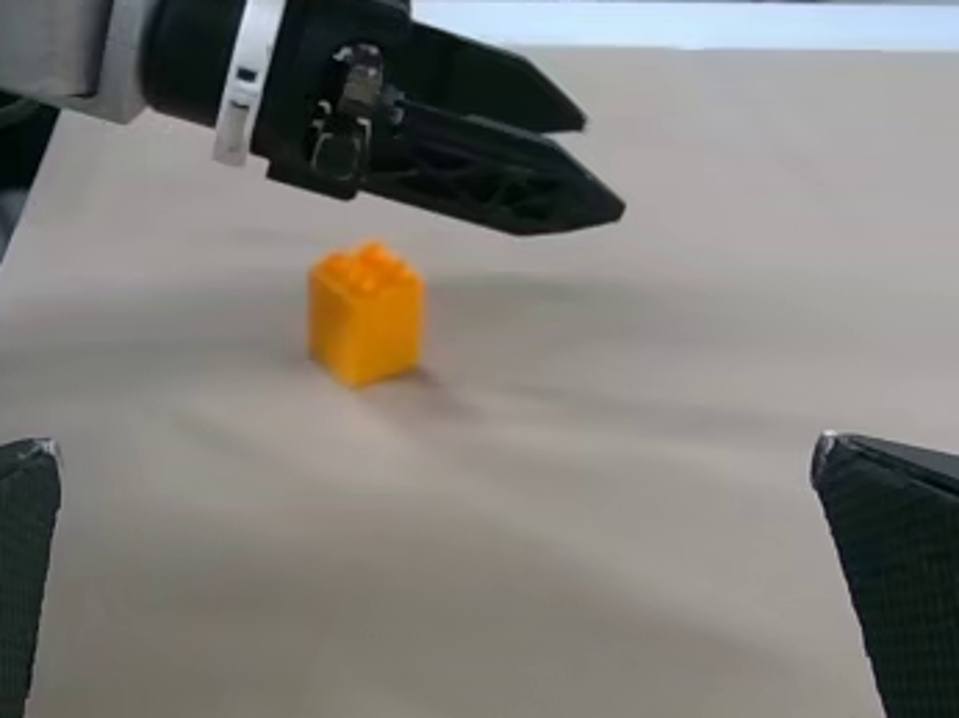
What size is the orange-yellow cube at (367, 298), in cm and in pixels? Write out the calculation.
Physical size ≈ 4.9 cm
Opposite edges: (367, 242), (367, 386)
Size in the image = 386 − 242 = 144 px
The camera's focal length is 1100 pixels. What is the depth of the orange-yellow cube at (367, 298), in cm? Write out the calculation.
Depth = focal length × physical size / size in the image = 1100 × 4.9 / 144 = 37.4 cm
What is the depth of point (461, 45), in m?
0.337
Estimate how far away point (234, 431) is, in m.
0.350
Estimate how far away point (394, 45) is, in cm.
30.6
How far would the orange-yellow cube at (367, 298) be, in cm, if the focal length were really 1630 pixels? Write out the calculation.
Depth = focal length × physical size / size in the image = 1630 × 4.9 / 144 = 55.5 cm
